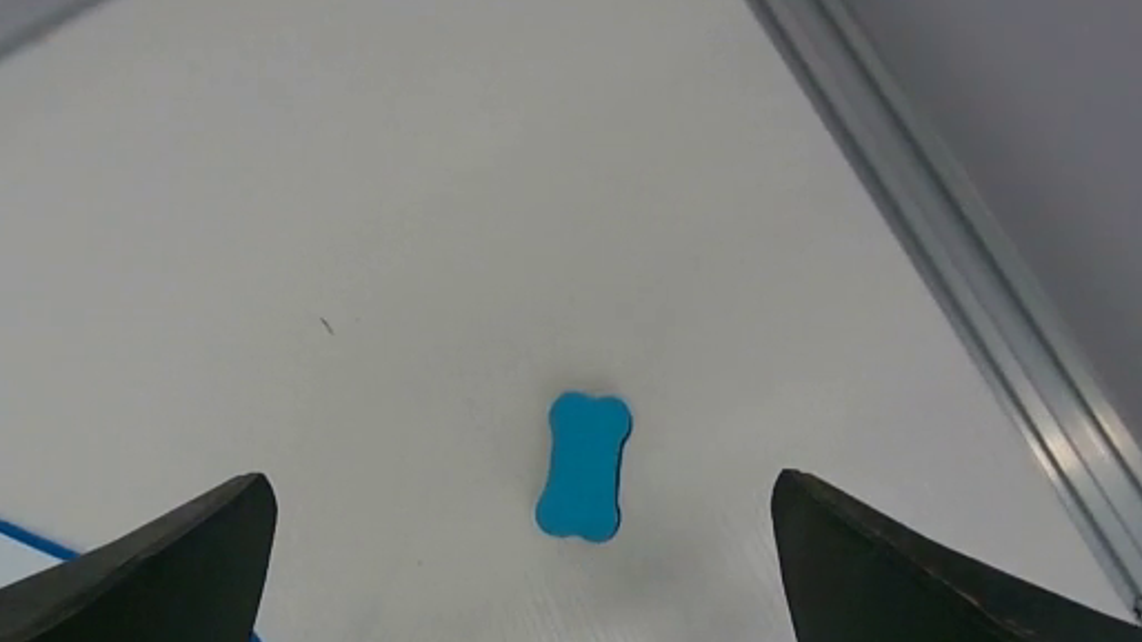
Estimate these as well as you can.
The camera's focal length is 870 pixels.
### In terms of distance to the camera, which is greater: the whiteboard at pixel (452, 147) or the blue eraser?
the whiteboard

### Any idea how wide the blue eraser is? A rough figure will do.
35 mm

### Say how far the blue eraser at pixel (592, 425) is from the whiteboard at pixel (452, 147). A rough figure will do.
185 mm

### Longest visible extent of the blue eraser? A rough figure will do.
69 mm

